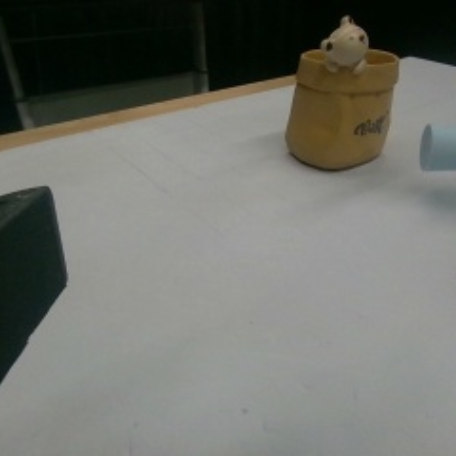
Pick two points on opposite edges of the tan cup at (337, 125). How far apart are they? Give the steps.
Physical size ~ 7.2 cm
Endpoints: (329, 168), (349, 69)
Size in the image = sqrt((349 - 329)**2 + (168 - 69)**2) = 101 px
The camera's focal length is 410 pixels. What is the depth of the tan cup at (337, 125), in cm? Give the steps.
Depth = focal length * physical size / size in the image = 410 * 7.2 / 101 = 29.2 cm
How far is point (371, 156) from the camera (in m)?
0.330
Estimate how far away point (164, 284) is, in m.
0.213
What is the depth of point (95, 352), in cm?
17.7
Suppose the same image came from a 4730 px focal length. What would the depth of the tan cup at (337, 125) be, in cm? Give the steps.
Depth = focal length * physical size / size in the image = 4730 * 7.2 / 101 = 337.2 cm
